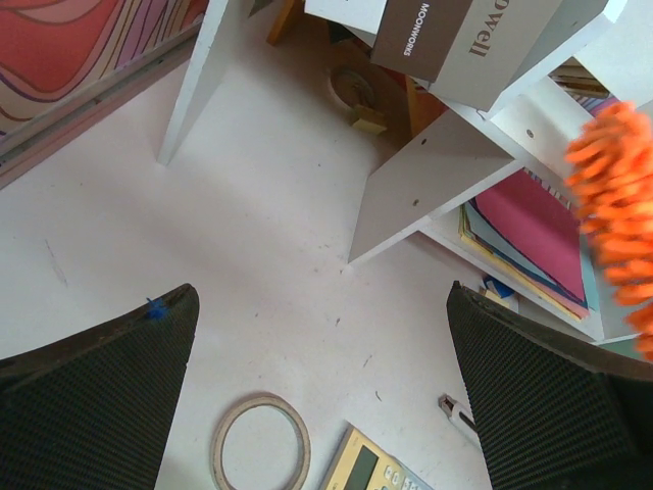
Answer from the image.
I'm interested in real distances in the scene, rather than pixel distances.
How far is pixel [149, 322] located from pixel [606, 123]? Use a full sentence.
The actual distance between pixel [149, 322] and pixel [606, 123] is close to 29.5 centimetres.
Is pixel [339, 92] nearer the camera than pixel [90, 462], or is it the reverse? Use a full sentence.
Of pixel [339, 92] and pixel [90, 462], the lower depth value goes to pixel [90, 462].
Estimate how far from the lens pixel [149, 322] is. Use a full sentence.
Looking through the camera, pixel [149, 322] is about 10.7 centimetres away.
How big is the depth gap between pixel [606, 123] and pixel [539, 411]? Use a full sentence.
The front-to-back separation from pixel [539, 411] back to pixel [606, 123] is 17.4 centimetres.
For this image, determine the depth of pixel [415, 74]. Use a full sentence.
Relative to the camera, pixel [415, 74] sits at a depth of 23.8 centimetres.
